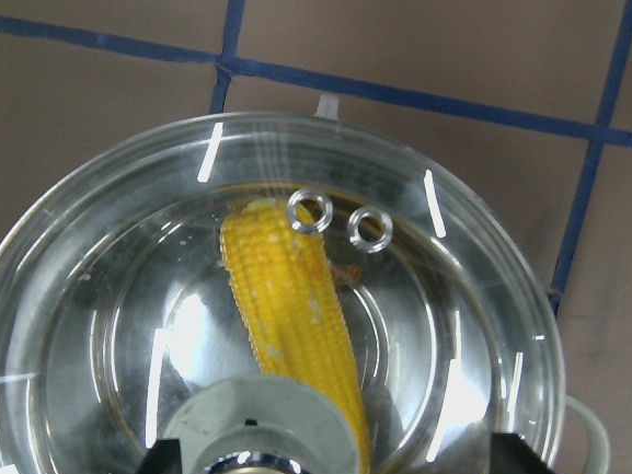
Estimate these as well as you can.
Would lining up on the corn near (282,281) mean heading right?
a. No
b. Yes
a
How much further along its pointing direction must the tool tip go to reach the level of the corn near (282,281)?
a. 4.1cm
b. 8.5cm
b
